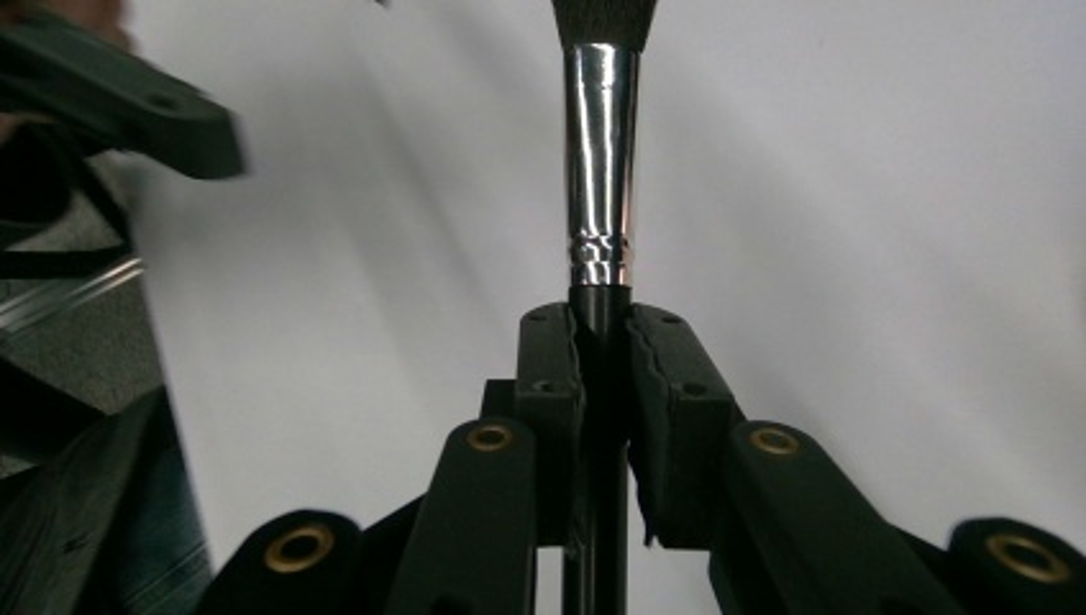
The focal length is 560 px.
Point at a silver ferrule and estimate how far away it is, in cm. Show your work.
Position in the image: (600, 65)
Opposite edges: (603, 44), (603, 283)
Span in the image = 283 - 44 = 239 px
Physical span ~ 3.8 cm
Depth = focal length * physical span / span in the image = 560 * 3.8 / 239 = 8.9 cm
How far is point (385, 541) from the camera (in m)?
0.064
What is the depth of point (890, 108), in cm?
20.5
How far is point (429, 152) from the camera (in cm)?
24.0
